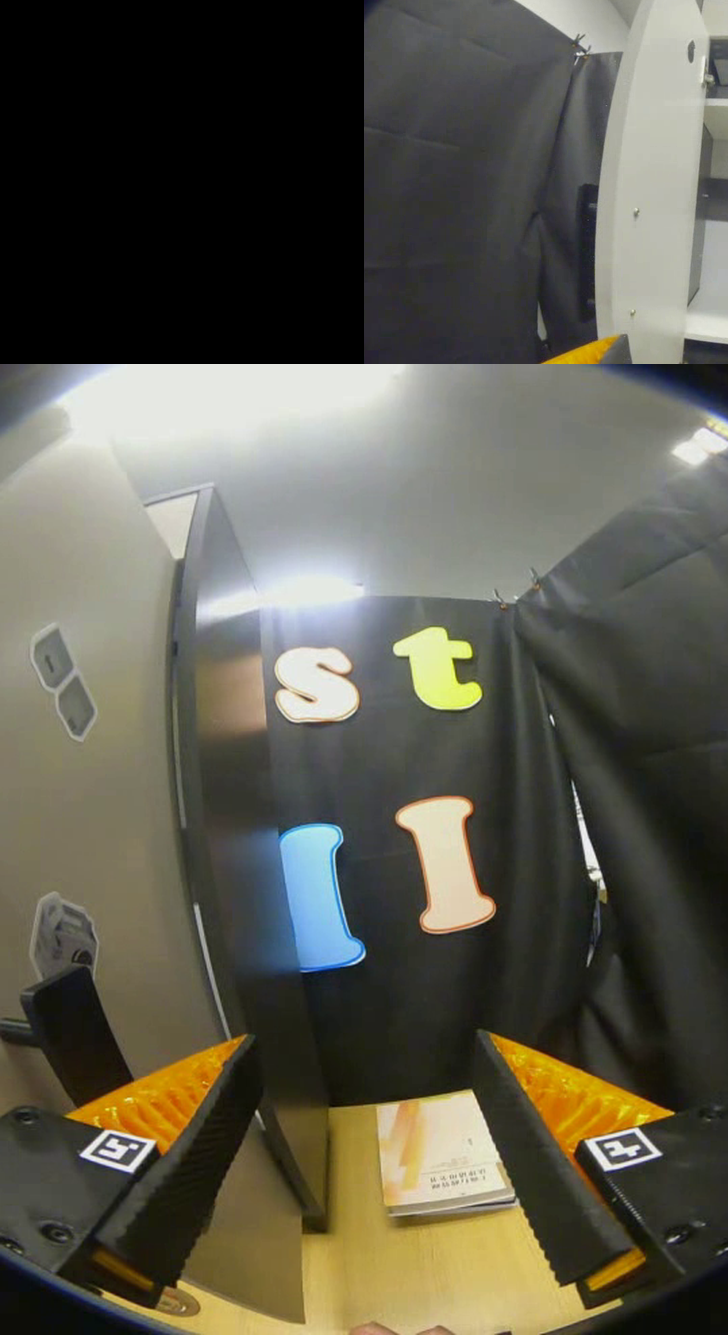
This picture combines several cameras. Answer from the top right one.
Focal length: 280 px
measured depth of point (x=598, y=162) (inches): 43
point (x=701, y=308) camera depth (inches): 18
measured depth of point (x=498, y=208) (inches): 40
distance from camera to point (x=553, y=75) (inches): 48
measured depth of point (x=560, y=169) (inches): 46
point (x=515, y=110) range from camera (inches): 43
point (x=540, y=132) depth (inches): 46
